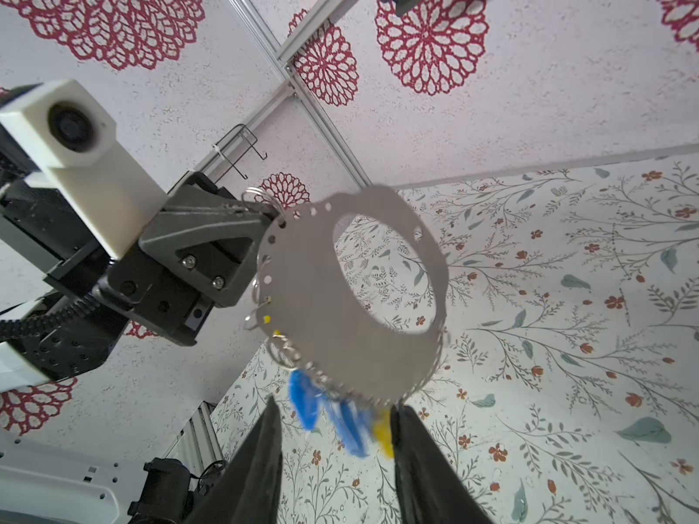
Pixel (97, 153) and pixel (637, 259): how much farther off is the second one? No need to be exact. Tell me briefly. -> About 203 mm further away.
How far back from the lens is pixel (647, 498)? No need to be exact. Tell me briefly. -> Close to 241 mm.
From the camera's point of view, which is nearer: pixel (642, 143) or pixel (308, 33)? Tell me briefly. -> Closer: pixel (642, 143)
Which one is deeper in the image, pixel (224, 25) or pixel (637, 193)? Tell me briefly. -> Probably pixel (224, 25).
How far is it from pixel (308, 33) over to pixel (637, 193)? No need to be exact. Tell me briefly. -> Roughly 644 mm in a straight line.
